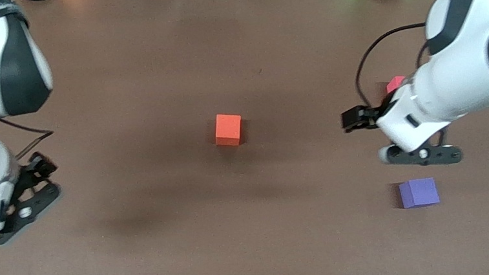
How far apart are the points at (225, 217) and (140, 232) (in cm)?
21.4
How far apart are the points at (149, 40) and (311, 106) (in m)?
0.500
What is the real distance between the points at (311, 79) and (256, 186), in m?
0.341
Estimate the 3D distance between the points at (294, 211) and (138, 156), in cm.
42.3
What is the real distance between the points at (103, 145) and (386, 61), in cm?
81.6
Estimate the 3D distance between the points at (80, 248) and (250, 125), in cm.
53.1
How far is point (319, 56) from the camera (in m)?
1.224
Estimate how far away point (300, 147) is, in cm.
112.2
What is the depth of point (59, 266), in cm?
102.1
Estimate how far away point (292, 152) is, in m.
1.122
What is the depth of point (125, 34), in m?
1.247
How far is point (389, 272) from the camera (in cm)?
100.3
